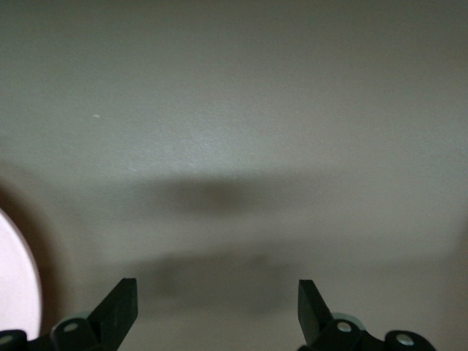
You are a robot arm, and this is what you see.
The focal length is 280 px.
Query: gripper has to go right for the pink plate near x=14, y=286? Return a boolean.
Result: false
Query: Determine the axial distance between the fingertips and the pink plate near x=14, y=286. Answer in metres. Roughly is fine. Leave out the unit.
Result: 0.02
